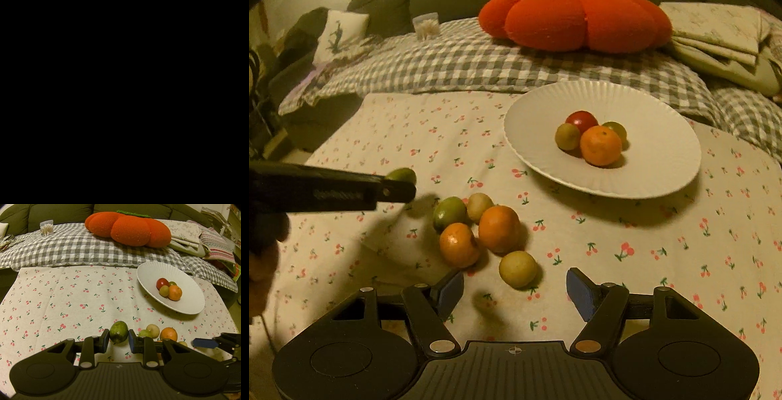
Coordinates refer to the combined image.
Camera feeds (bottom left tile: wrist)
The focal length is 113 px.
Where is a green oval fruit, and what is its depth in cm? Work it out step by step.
Pixel: (118, 331)
Opposite edges: (118, 320), (118, 343)
Apparent span = 343 - 320 = 23 px
True span: about 3.1 cm
Depth = focal length * true span / apparent span = 113 * 3.1 / 23 = 15.2 cm
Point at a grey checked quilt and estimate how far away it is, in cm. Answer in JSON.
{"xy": [60, 249], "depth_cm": 29.9}
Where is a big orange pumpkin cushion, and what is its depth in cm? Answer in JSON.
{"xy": [128, 229], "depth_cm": 28.3}
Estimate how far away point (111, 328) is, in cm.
15.1
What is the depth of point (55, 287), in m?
0.257
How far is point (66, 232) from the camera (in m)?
0.389
